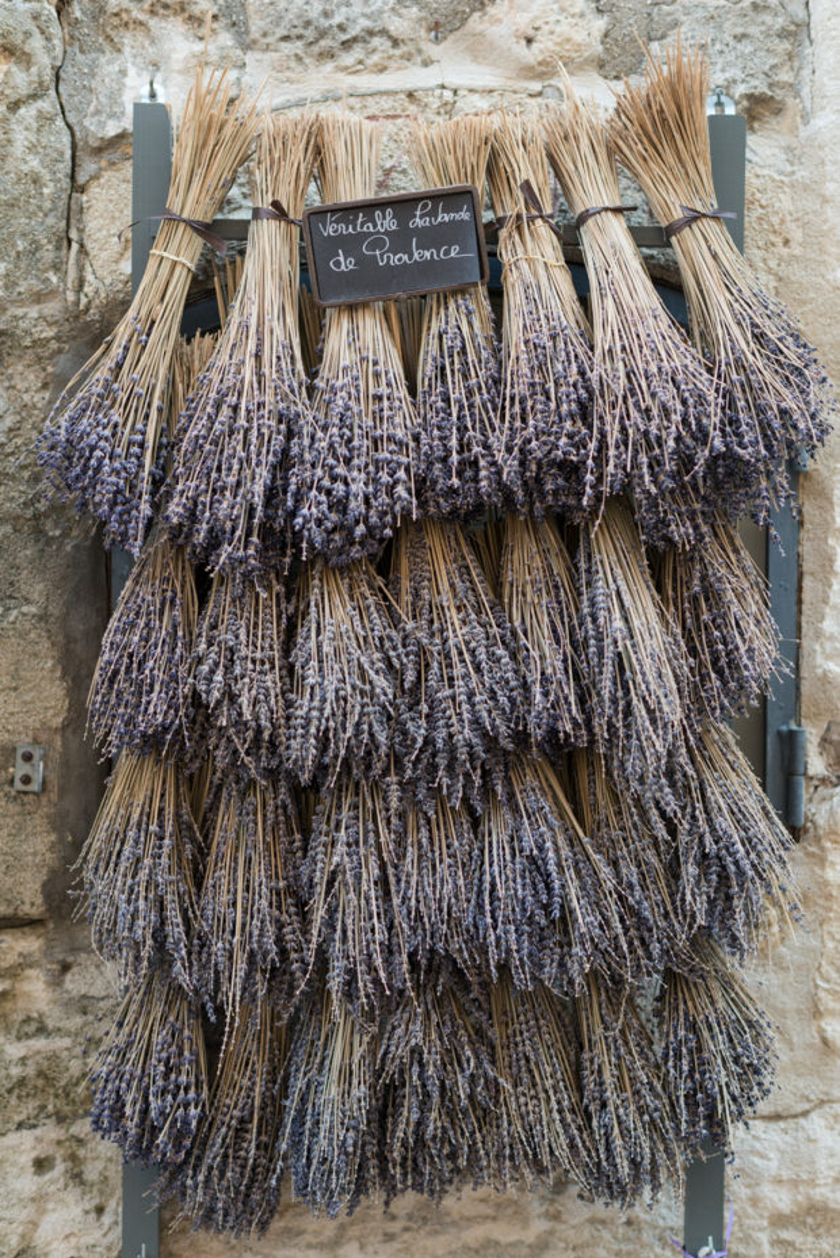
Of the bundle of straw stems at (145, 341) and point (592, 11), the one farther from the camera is point (592, 11).
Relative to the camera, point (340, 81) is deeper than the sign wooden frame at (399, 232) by 6.9 in.
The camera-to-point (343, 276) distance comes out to 43.4 in.
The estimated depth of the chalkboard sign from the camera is 43.4 in.
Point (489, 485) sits 41.5 in from the camera.
